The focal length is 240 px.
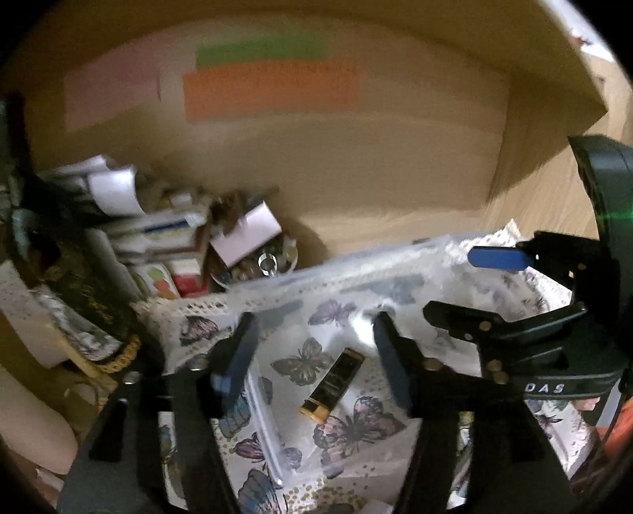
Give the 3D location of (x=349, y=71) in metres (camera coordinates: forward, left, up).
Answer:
(0.225, -0.039, 0.217)

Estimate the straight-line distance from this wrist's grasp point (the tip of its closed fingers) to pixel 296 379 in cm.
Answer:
10.9

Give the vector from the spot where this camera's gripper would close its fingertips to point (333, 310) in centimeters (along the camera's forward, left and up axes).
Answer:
(14.1, -1.9, -2.8)

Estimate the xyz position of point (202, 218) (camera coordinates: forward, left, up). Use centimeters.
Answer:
(18.8, 9.6, 3.1)

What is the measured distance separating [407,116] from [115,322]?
40.1cm

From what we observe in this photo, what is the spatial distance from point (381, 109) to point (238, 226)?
22.9cm

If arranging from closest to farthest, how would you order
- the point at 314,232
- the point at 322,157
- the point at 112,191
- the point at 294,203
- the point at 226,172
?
the point at 112,191 → the point at 226,172 → the point at 322,157 → the point at 294,203 → the point at 314,232

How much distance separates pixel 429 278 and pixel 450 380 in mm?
275

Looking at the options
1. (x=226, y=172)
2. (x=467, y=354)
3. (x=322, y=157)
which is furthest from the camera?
(x=322, y=157)

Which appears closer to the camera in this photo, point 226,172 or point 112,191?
point 112,191

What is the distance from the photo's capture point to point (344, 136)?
0.912 ft

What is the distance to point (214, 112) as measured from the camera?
0.218m

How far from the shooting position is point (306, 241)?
356 millimetres

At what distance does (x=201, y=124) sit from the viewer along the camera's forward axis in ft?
0.727

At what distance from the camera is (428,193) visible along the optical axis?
366mm

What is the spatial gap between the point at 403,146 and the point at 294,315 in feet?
0.881

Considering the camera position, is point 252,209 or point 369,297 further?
point 369,297

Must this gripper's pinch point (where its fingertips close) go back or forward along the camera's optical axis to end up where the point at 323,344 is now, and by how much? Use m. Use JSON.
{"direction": "forward", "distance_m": 0.105}

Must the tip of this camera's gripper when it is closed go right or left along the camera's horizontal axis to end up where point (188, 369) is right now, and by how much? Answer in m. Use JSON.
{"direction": "left", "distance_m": 0.046}

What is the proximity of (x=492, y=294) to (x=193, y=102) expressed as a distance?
46.0cm

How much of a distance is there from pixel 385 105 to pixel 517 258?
0.240 meters

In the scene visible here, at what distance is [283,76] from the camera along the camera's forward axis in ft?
0.701

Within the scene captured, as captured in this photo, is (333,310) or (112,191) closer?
(112,191)

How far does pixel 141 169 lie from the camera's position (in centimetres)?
22.3

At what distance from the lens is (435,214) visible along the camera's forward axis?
397 mm

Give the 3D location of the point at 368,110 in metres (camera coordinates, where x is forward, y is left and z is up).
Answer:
(0.262, -0.066, 0.183)

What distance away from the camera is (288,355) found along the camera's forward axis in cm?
22.4
